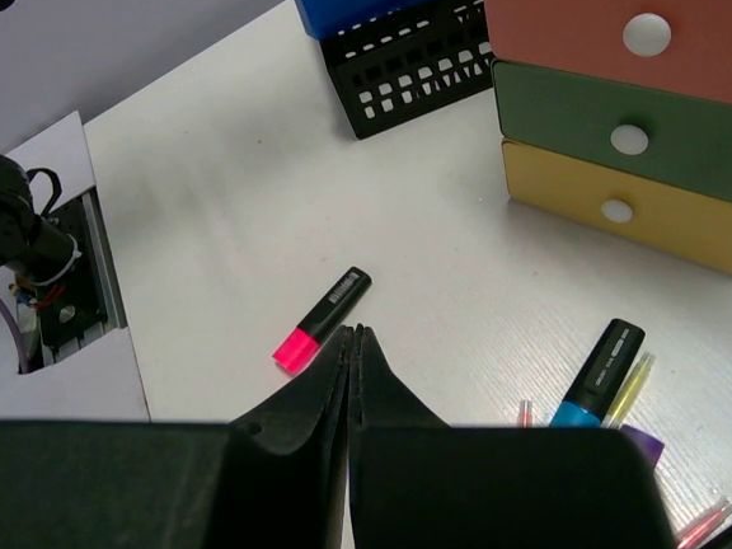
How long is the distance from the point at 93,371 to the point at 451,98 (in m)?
0.449

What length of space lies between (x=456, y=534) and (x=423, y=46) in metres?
0.501

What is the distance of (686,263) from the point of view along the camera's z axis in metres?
0.361

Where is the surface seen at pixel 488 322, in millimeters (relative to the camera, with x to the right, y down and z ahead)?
(96, 37, 386)

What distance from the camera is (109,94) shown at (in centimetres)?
75.9

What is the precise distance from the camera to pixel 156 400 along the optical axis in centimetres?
44.4

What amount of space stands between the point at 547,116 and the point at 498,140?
5.89 inches

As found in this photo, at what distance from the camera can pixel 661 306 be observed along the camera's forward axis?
35.1 cm

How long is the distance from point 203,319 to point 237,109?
29.5 centimetres

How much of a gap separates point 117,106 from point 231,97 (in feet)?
0.661

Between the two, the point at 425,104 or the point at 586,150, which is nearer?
the point at 586,150

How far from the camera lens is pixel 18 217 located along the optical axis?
1.577 ft

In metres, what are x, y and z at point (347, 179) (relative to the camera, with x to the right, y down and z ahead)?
(-0.019, -0.096, 0.510)

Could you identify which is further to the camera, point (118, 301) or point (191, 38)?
point (191, 38)

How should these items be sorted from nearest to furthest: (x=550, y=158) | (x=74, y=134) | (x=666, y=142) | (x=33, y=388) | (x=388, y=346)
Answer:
(x=666, y=142) < (x=550, y=158) < (x=388, y=346) < (x=33, y=388) < (x=74, y=134)

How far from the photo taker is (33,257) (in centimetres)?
51.2

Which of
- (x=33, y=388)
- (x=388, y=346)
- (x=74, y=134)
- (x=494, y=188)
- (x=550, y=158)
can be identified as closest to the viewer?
(x=550, y=158)

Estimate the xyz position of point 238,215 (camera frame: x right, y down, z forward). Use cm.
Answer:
(-13.6, -6.3, 53.3)

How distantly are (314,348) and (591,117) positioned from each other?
0.869 ft

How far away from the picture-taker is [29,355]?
520 mm

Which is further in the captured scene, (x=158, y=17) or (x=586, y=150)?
(x=158, y=17)

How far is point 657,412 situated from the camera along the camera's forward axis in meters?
0.318

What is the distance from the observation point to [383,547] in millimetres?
29
